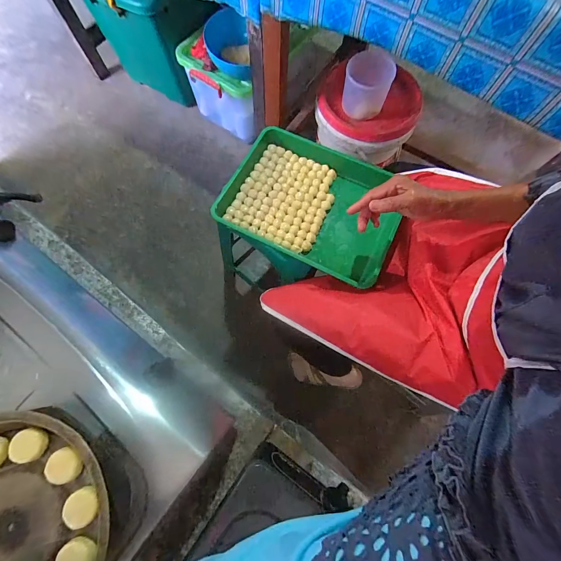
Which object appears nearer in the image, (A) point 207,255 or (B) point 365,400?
(B) point 365,400

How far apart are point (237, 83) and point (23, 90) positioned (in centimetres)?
110.2

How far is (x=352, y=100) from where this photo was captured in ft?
2.542

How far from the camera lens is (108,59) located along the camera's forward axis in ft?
4.353

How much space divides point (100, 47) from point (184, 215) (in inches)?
35.15

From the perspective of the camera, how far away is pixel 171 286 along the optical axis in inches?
42.21

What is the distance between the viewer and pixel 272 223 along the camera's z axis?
616 mm

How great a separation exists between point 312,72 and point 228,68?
11.66 inches

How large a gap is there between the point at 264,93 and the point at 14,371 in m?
0.980

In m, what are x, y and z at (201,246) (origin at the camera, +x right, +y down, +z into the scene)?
(-0.310, -0.134, 1.139)

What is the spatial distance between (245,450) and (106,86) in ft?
5.401

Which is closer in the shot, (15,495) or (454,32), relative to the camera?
(15,495)

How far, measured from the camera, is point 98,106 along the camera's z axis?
4.453 feet

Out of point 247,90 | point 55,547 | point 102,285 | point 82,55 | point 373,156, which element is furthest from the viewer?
point 82,55

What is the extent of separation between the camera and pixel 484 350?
39.3 cm

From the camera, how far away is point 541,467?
158mm

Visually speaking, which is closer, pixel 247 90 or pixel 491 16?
pixel 491 16

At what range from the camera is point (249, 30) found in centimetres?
70.1

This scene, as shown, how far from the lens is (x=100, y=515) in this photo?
33.2 centimetres

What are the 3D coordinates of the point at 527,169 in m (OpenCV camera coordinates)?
(1.004, -0.450, 1.178)

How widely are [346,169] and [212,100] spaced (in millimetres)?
815

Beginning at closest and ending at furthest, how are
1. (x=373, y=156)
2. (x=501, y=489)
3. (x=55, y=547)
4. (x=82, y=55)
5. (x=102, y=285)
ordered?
(x=501, y=489), (x=55, y=547), (x=102, y=285), (x=373, y=156), (x=82, y=55)

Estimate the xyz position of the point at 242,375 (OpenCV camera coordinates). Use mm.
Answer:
(-131, 323, 983)
